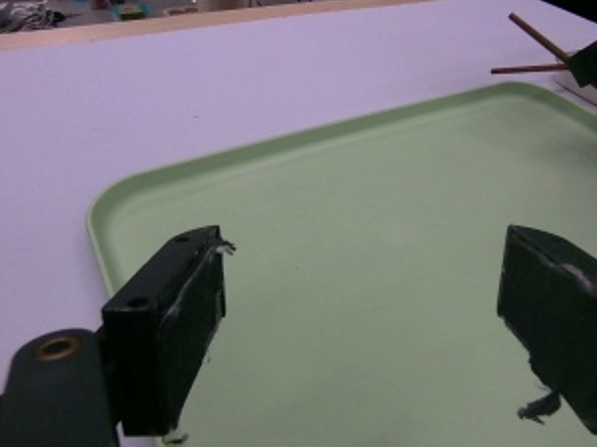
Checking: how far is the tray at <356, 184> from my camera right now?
approx. 27.5 cm

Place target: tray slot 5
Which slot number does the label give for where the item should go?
Slot 5

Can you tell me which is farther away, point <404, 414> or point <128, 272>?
point <128, 272>

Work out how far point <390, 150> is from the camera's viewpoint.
approx. 30.4 cm

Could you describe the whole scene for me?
A pale green tray with rounded corners and a raised rim lies on a pale purplish surface, with nothing sitting in the middle of it. Two worn black gripper fingers reach in from the left and right. At the upper right, two thin brown sticks poke out beside something dark, and some blurry clutter is visible beyond the table's far edge.

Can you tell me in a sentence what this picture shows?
Two dark gripper fingers are held over an empty light green tray on a pale, lavender-looking table.

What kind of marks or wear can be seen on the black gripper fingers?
Whitish scuffs and frayed, peeling bits

